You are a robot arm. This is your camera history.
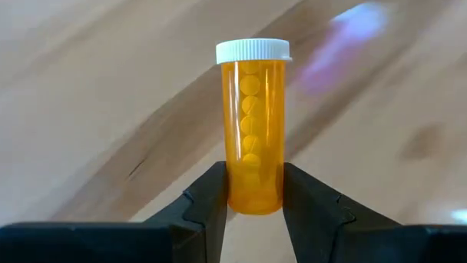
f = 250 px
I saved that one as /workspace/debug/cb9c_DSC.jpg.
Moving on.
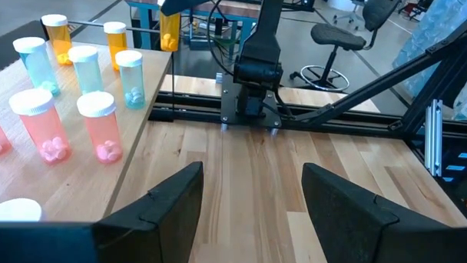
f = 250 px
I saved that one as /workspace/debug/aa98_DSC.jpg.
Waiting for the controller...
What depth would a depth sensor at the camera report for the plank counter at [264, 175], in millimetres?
About 436 mm.
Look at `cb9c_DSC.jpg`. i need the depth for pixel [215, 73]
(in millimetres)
About 181 mm.
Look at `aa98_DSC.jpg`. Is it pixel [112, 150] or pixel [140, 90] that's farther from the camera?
Pixel [140, 90].
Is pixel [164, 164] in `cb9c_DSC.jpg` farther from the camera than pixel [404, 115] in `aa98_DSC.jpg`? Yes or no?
No.
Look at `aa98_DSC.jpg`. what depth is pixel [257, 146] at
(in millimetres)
About 491 mm.
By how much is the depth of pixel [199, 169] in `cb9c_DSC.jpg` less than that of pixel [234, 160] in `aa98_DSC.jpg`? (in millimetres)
283 mm.
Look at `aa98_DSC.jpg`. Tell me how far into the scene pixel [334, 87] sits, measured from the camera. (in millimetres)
About 2397 mm.
